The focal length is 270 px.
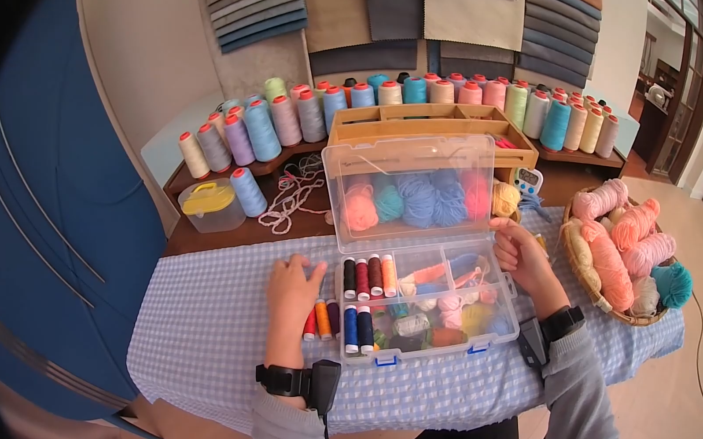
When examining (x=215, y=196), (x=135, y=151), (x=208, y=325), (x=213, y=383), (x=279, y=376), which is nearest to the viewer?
(x=279, y=376)

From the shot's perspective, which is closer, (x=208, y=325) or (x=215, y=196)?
(x=208, y=325)

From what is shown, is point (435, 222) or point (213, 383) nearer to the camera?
point (213, 383)

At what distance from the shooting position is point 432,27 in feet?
1.391

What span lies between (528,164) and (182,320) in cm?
64.8

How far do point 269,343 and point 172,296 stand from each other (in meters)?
0.304

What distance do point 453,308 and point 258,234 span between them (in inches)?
15.12

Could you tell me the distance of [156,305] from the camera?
43.2cm

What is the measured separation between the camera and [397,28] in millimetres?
441

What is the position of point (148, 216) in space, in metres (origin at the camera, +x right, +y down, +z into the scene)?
(-0.961, -0.036, 1.012)

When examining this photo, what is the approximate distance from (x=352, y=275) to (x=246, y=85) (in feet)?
1.682

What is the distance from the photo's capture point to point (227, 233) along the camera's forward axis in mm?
533

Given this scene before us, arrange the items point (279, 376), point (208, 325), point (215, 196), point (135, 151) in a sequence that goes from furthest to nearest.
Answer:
point (135, 151) → point (215, 196) → point (208, 325) → point (279, 376)

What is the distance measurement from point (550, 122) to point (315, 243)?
527 millimetres

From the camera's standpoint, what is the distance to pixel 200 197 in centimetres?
51.0

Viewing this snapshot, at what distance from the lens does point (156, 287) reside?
46.6cm

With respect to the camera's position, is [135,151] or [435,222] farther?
[135,151]

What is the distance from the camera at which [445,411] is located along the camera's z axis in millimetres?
260

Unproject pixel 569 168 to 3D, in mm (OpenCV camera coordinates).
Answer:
(576, -154, 543)

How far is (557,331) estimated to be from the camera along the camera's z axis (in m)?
0.253

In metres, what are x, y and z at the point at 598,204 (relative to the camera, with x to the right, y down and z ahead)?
(0.437, -0.040, 0.332)

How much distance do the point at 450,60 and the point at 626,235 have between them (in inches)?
19.81

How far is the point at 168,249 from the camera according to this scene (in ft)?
1.798
